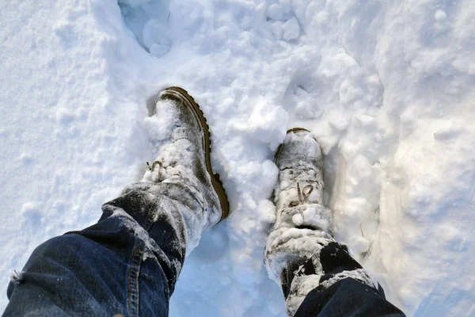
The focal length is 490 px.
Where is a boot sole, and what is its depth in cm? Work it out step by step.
Pixel: (206, 147)
Endpoints: (182, 88), (228, 213)
Apparent span = √((228 - 182)² + (213 - 88)²) = 133 px
Actual span ≈ 28.0 cm
Distance from the camera = focal length × actual span / apparent span = 490 × 28.0 / 133 = 103.2 cm
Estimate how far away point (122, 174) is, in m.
0.98
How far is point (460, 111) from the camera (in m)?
0.88
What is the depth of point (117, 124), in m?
0.98
